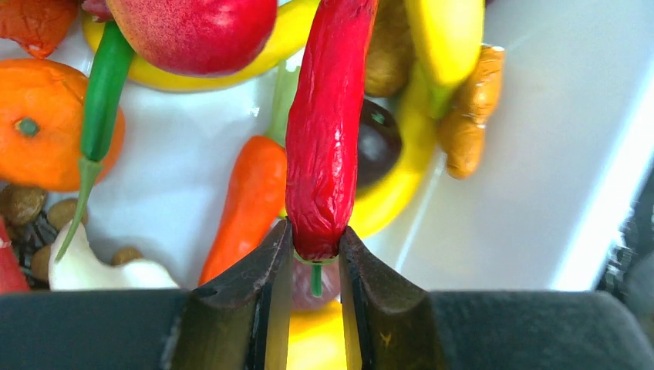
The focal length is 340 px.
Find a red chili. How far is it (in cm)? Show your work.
Position in the image: (328, 139)
Edge pixels: (288, 123), (357, 132)
Apparent size = sqrt((357 - 288)^2 + (132 - 123)^2) = 70 px
Actual size: about 2.7 cm
Distance = focal length * actual size / apparent size = 340 * 2.7 / 70 = 13.1 cm
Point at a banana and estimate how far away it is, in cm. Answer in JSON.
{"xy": [447, 38], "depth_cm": 16.2}
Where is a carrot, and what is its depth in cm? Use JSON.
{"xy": [251, 201], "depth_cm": 20.8}
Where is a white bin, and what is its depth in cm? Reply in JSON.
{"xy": [539, 153], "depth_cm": 16.8}
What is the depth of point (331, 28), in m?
0.123
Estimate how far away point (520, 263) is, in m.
0.161
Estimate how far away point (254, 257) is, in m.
0.100
